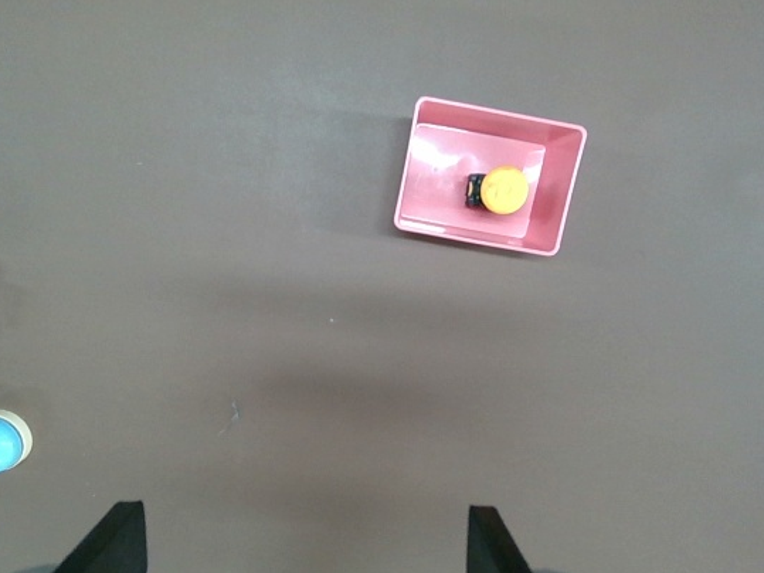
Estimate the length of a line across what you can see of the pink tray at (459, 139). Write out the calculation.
Real span ≈ 15.1 cm
Edge pixels: (406, 162), (570, 193)
Span in the image = √((570 - 406)² + (193 - 162)²) = 167 px
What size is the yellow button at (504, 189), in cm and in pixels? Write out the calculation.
Real span ≈ 3.8 cm
Edge pixels: (504, 166), (504, 213)
Span in the image = 213 - 166 = 47 px
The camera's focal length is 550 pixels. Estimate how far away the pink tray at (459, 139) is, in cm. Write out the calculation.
Distance = focal length × real span / span in the image = 550 × 15.1 / 167 = 49.7 cm
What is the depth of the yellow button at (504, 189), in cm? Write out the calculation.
Distance = focal length × real span / span in the image = 550 × 3.8 / 47 = 44.5 cm
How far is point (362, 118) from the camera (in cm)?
51.3
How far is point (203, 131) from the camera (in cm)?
51.3
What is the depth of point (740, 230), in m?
0.537
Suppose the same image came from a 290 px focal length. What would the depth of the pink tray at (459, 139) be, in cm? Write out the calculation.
Distance = focal length × real span / span in the image = 290 × 15.1 / 167 = 26.2 cm
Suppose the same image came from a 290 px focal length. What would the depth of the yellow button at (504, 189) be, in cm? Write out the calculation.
Distance = focal length × real span / span in the image = 290 × 3.8 / 47 = 23.4 cm
